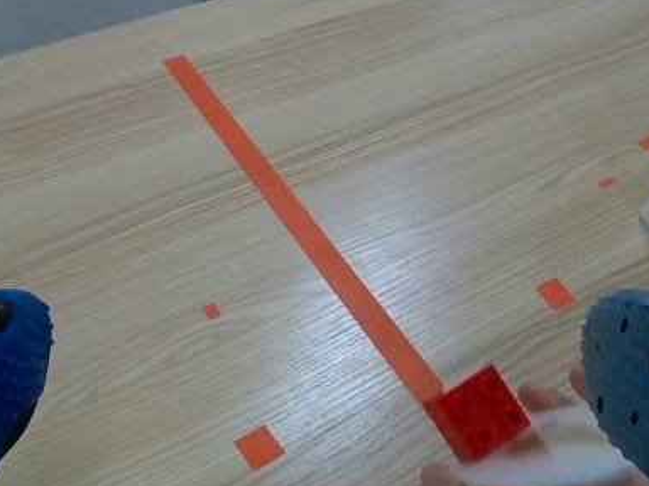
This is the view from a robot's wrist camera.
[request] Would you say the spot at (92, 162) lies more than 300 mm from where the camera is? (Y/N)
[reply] Y
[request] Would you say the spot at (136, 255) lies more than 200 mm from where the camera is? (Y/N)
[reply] Y
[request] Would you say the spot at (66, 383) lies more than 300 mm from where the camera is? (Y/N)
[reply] Y
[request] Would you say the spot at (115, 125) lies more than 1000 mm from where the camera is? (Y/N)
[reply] N
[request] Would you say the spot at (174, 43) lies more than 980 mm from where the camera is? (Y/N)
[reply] N
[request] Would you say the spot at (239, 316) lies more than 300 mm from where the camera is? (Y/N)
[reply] Y
